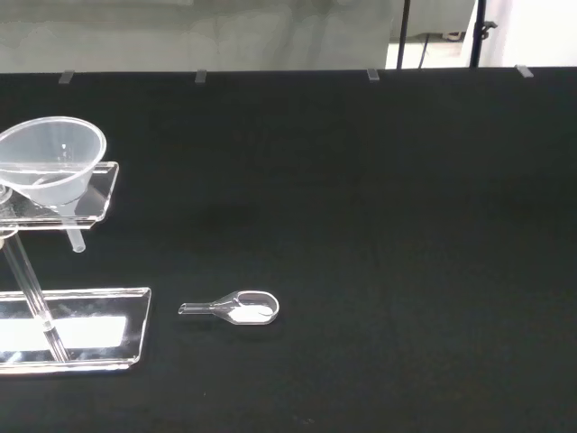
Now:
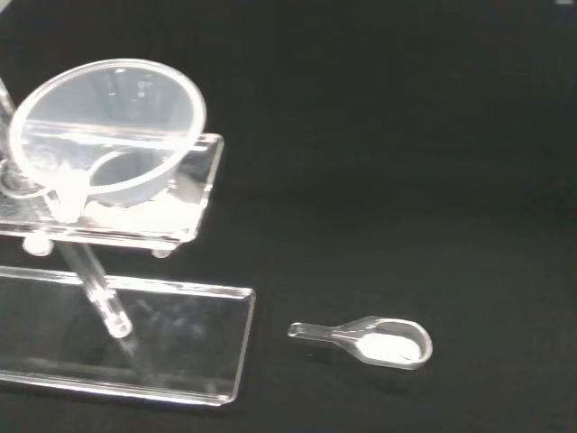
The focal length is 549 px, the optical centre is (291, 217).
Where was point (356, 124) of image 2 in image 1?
[223, 170]
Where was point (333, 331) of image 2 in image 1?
[210, 305]
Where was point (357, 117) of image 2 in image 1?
[223, 165]
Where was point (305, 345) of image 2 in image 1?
[191, 321]
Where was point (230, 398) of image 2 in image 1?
[136, 358]
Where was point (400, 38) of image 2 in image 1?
[254, 109]
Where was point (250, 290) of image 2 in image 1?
[147, 289]
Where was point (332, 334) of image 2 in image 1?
[209, 307]
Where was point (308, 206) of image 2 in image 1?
[189, 228]
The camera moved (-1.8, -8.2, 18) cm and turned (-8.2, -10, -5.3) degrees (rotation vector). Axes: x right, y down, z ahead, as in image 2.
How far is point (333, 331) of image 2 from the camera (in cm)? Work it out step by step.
In image 1: (210, 305)
Lens distortion: small
Corrected for the turn = (210, 305) rotated by (8.2, 10, 5.3) degrees = (303, 222)
Parallax in y = 222 - 331 = -109 px
Pixels from centre = 222 - 217 = 5 px
Depth = (focal length * move down - pixels from centre * move ahead) / parallax = (549 * (-8.2) - 5 * 18) / (-109) = (-4501.8 - 90) / (-109) = -4591.8 / (-109) = 42.1 cm
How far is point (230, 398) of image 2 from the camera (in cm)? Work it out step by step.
In image 1: (136, 358)
Lens distortion: small
Corrected for the turn = (136, 358) rotated by (8.2, 10, 5.3) degrees = (230, 264)
Parallax in y = 264 - 398 = -134 px
Pixels from centre = 264 - 217 = 47 px
Depth = (focal length * move down - pixels from centre * move ahead) / parallax = (549 * (-8.2) - 47 * 18) / (-134) = (-4501.8 - 846) / (-134) = -5347.8 / (-134) = 39.9 cm
